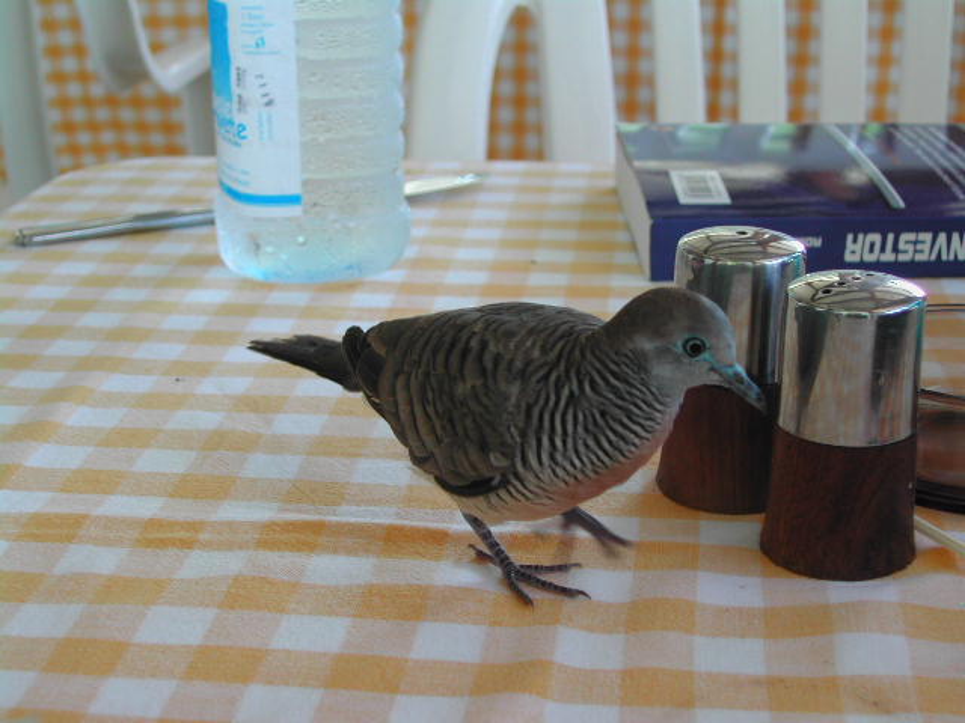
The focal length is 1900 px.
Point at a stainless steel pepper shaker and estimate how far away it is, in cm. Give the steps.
Pixel: (848, 427)
Endpoints: (836, 577), (860, 273)
Apparent size = sqrt((860 - 836)^2 + (577 - 273)^2) = 305 px
Real size: about 9.3 cm
Distance from the camera = focal length * real size / apparent size = 1900 * 9.3 / 305 = 57.9 cm
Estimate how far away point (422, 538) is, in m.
0.63
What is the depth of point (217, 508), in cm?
64.7
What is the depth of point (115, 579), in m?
0.60
